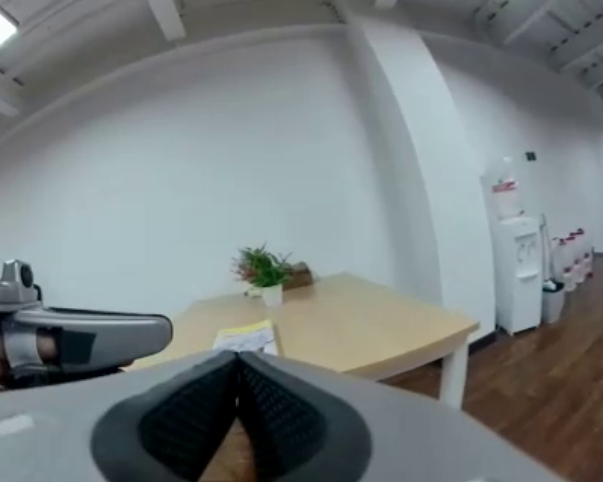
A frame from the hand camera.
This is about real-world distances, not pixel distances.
The distance separating point (371,163) and point (349,230) is roughly 0.50 meters.
Relative to the camera, point (114,198) sits at a depth of 1.26 meters.
Measured in 3D, the distance from point (166,296) to point (136,85) is 1.69 meters.
Point (166,296) sits 1.34 meters from the camera.
The picture puts point (371,163) at a depth of 1.60 meters.
Of point (349,230) and point (275,296), nearest the camera position is point (275,296).
